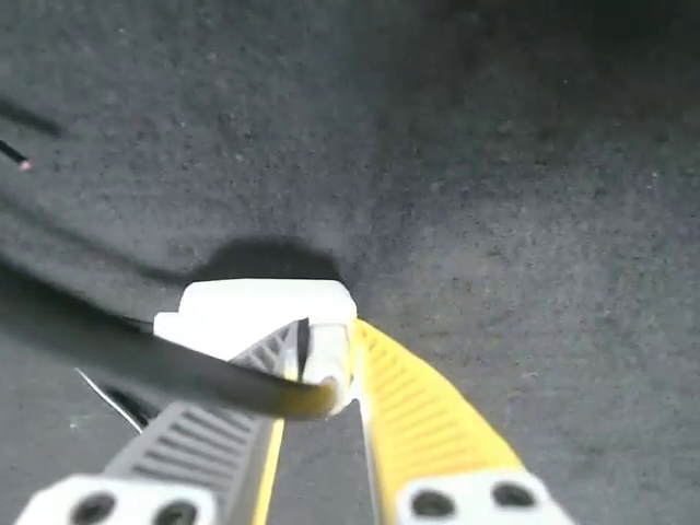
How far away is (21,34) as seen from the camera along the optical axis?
108 millimetres

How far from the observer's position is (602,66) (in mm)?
120

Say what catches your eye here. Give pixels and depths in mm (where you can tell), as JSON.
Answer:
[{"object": "white plug", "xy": [261, 312], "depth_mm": 134}, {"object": "black cable", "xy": [130, 354]}]

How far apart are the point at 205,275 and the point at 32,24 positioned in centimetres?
6.8

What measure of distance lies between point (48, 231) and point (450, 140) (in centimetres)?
10.3

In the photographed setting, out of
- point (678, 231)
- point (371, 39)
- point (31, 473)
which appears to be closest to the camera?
point (371, 39)

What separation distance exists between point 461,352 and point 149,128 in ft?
0.347

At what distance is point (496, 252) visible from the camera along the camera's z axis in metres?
0.137

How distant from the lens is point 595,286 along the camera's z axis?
0.144 metres

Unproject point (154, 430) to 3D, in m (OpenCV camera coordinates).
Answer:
(-0.032, 0.030, 0.086)

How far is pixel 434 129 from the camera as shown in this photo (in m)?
0.123

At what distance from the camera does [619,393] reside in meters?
0.160

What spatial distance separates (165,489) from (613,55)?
131 millimetres

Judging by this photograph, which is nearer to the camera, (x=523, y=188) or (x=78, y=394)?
(x=523, y=188)

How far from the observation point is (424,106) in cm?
12.0

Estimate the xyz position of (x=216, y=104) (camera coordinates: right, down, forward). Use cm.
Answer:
(-2.9, -3.6, 11.6)

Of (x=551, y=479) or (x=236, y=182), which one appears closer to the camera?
(x=236, y=182)

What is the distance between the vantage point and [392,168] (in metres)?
0.126
